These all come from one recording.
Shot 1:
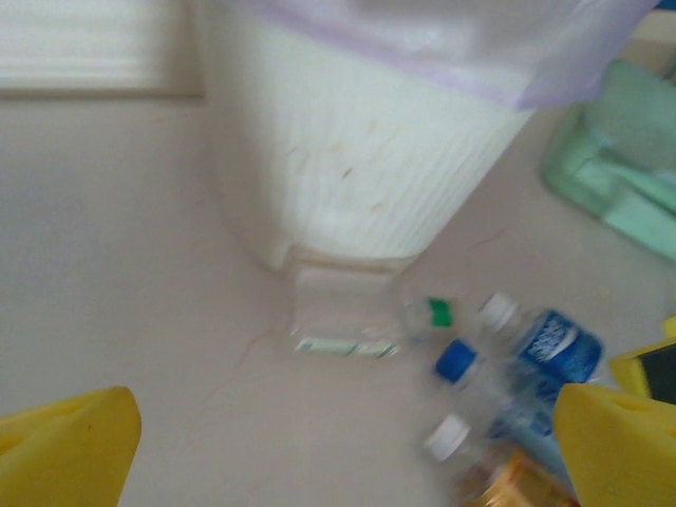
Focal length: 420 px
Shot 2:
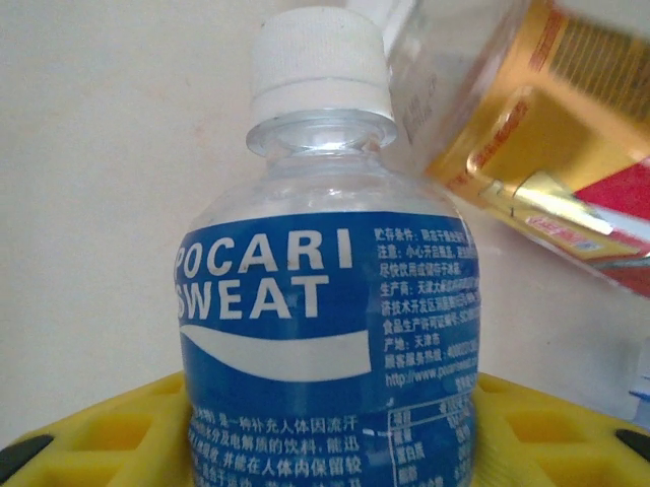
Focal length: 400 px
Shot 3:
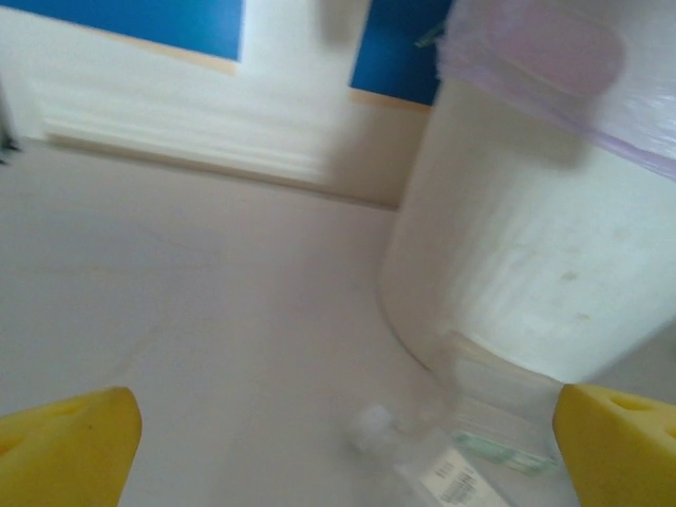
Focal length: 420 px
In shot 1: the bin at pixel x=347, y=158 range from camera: 233 mm
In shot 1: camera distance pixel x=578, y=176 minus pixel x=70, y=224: 119 mm
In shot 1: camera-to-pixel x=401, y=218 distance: 284 mm
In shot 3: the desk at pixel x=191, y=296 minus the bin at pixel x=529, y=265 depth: 103 mm
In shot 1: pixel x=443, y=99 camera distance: 189 mm
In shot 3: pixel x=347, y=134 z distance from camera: 506 mm
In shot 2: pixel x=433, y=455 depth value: 61 mm
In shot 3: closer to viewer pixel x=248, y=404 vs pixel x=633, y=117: pixel x=633, y=117
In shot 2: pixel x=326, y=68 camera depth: 77 mm
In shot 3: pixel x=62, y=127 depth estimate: 486 mm
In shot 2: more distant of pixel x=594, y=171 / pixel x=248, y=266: pixel x=594, y=171
